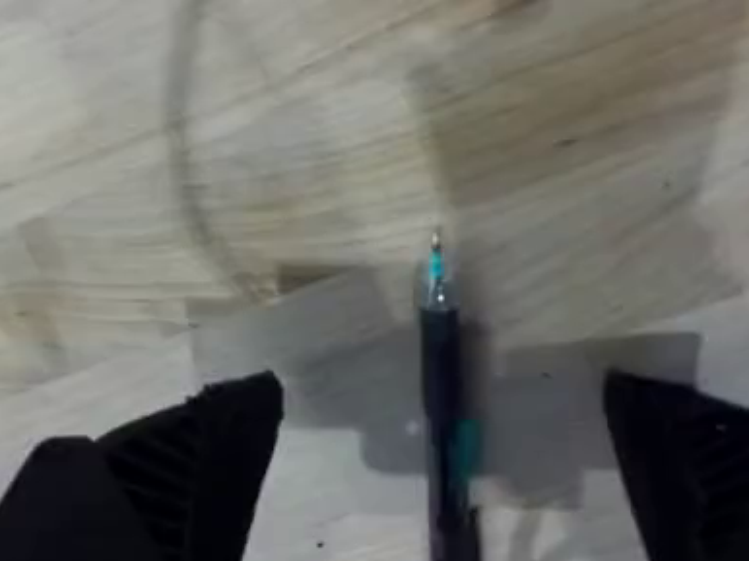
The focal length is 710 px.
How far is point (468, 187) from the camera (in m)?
0.19
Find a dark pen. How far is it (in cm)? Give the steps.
Position in the image: (453, 429)
Opposite edges: (429, 445), (475, 442)
Apparent size = sqrt((475 - 429)^2 + (445 - 442)^2) = 46 px
True size ≈ 1.4 cm
Depth = focal length * true size / apparent size = 710 * 1.4 / 46 = 21.6 cm
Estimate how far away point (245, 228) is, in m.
0.20
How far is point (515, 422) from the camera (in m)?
0.21
